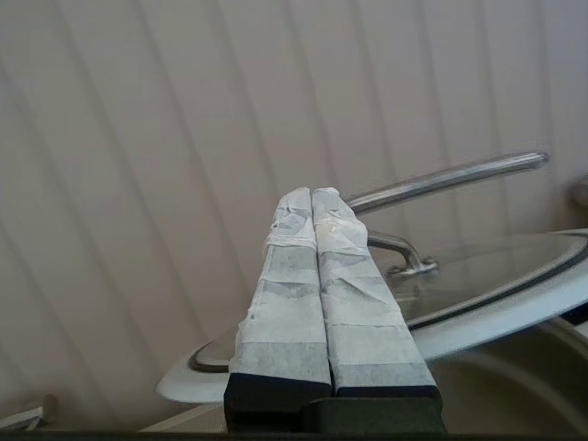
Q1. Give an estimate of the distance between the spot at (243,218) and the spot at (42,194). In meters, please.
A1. About 0.215 m, straight-line.

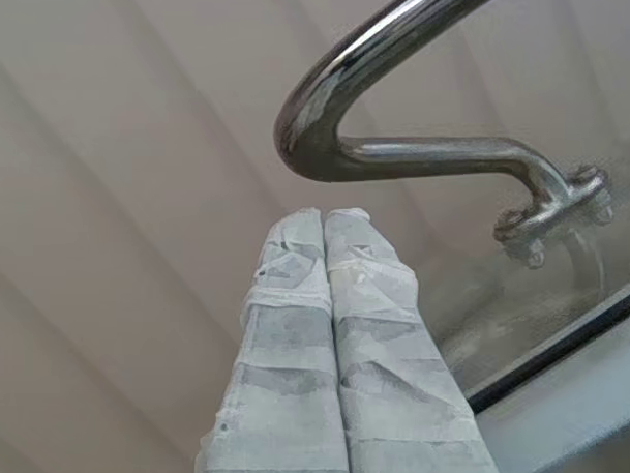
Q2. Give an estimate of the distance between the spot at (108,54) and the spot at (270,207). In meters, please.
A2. About 0.122 m, straight-line.

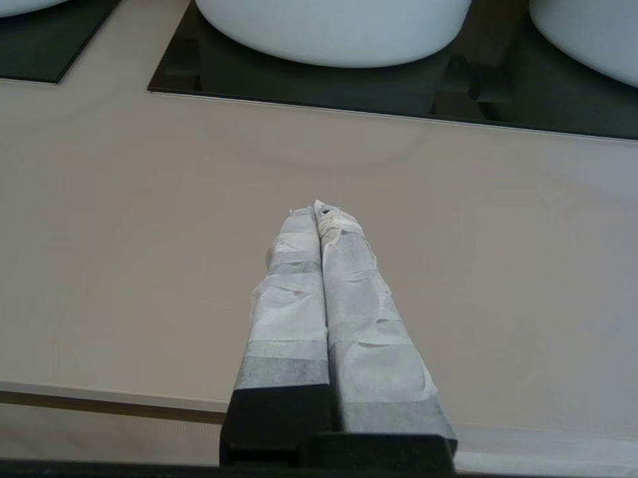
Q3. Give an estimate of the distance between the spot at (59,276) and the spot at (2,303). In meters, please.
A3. About 0.033 m, straight-line.

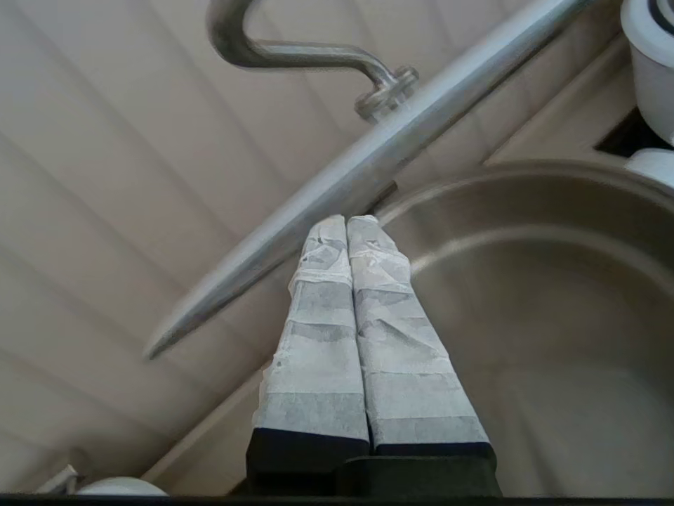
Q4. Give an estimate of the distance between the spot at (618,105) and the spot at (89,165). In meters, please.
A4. About 0.542 m, straight-line.

